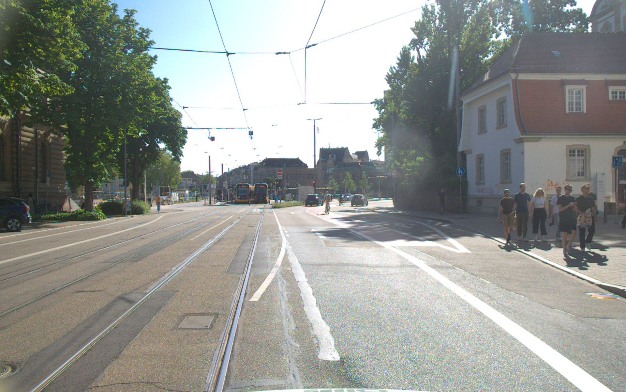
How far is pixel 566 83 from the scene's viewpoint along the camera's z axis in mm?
30142

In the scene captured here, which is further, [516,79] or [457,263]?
[516,79]

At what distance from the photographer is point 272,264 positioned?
11.5 meters

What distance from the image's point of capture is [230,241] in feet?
58.1

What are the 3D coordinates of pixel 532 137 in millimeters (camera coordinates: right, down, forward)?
(12054, -2993, 29635)

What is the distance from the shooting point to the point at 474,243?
17348mm

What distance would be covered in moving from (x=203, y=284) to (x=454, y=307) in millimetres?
4152

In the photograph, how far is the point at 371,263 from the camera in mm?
11958

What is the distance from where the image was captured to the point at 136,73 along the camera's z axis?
3216 cm

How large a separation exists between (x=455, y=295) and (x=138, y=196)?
45.6m

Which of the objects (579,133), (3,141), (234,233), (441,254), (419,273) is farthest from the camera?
(3,141)

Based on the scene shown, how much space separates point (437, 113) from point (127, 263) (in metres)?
42.5

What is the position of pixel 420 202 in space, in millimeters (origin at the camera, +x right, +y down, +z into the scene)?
(9213, 775, 47288)

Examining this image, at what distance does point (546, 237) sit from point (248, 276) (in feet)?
38.3

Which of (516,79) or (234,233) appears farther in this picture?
(516,79)

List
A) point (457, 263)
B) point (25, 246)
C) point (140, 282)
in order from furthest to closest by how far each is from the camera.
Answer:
point (25, 246) → point (457, 263) → point (140, 282)

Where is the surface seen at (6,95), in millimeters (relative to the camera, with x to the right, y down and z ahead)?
(-12422, -3686, 20989)

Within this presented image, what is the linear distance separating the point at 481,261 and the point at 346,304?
257 inches

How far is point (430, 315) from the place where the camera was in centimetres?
692

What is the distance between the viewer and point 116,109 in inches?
1336

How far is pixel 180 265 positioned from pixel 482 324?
7318mm

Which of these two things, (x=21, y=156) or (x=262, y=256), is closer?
(x=262, y=256)

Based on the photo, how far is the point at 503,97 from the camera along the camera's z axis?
32.3 meters
